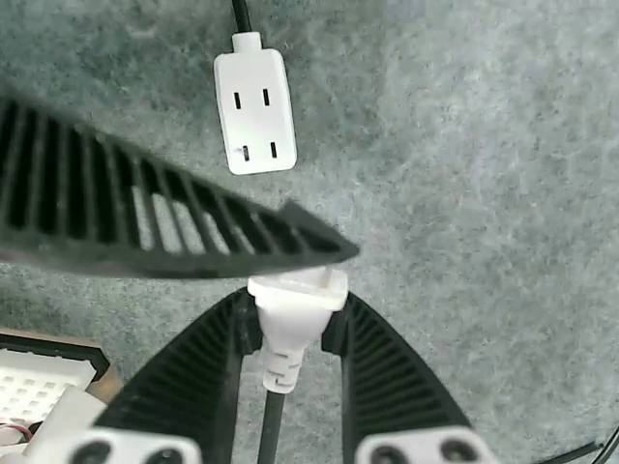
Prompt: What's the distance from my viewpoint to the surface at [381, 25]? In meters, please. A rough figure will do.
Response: approx. 0.19 m

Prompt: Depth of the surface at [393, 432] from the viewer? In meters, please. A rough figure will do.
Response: approx. 0.08 m

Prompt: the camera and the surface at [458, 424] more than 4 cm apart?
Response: yes

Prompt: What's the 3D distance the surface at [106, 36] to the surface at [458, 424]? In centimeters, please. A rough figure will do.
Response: approx. 20 cm

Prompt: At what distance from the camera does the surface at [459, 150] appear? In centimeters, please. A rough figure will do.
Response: approx. 21 cm

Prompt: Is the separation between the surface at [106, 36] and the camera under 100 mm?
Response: no

